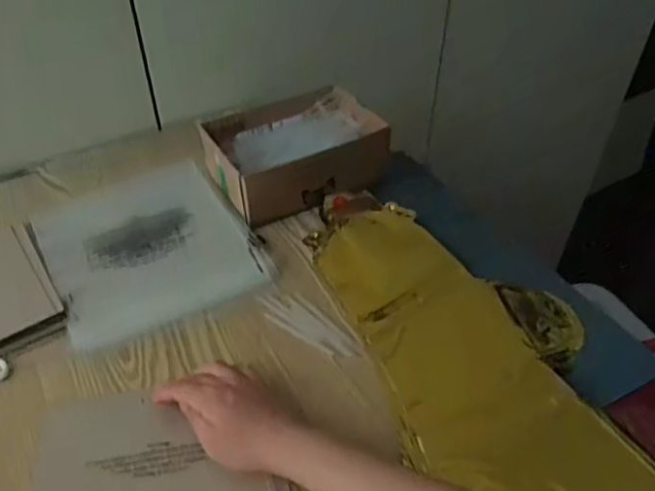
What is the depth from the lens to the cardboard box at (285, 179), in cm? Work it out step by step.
Opposite edges: (212, 178), (390, 128)
Physical size across the view ≈ 21.0 cm
Size in pixels = sqrt((390 - 212)^2 + (178 - 128)^2) = 185 px
Focal length ≈ 600 px
Distance from the camera = focal length * physical size / size in pixels = 600 * 21.0 / 185 = 68.1 cm
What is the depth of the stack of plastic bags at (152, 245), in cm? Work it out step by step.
Opposite edges: (54, 288), (240, 216)
Physical size across the view ≈ 21.4 cm
Size in pixels = sqrt((240 - 54)^2 + (288 - 216)^2) = 199 px
Distance from the camera = focal length * physical size / size in pixels = 600 * 21.4 / 199 = 64.5 cm
